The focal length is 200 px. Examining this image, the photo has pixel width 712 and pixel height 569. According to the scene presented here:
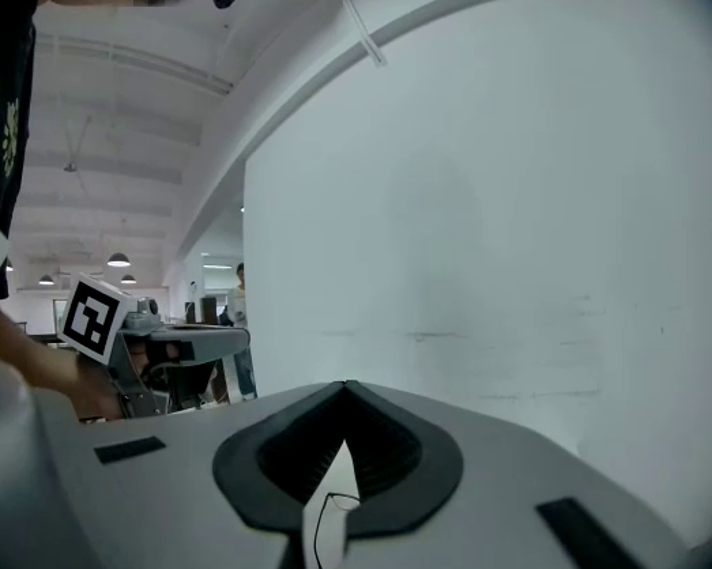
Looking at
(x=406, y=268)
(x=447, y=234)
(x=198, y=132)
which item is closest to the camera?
(x=447, y=234)

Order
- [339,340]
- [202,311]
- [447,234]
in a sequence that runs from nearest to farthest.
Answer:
[447,234] < [339,340] < [202,311]

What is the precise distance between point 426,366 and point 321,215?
589 mm

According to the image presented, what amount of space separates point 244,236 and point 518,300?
1.273 m

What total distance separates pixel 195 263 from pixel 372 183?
4.277m

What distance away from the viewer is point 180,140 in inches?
76.41

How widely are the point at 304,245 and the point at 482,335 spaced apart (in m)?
0.653

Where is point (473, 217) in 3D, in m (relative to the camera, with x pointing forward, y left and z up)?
(0.427, -0.270, 0.153)

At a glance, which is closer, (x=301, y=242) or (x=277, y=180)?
(x=301, y=242)

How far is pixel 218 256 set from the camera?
3932 millimetres

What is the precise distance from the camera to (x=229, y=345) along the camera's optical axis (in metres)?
0.191

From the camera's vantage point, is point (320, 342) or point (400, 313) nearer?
point (400, 313)

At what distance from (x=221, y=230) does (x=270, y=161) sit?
3412mm

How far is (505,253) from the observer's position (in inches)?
15.32

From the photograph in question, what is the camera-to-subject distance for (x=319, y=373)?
2.401ft

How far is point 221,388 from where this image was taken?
1.783 m

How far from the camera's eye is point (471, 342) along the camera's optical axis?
0.433m

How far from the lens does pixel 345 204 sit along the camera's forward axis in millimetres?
646

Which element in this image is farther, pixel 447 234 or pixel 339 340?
pixel 339 340

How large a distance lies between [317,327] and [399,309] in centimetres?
32.8

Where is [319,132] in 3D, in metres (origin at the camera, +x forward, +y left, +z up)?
(0.718, 0.145, 0.623)

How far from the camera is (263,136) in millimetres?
970

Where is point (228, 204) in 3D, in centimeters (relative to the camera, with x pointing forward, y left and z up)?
(166.6, 120.4, 75.3)
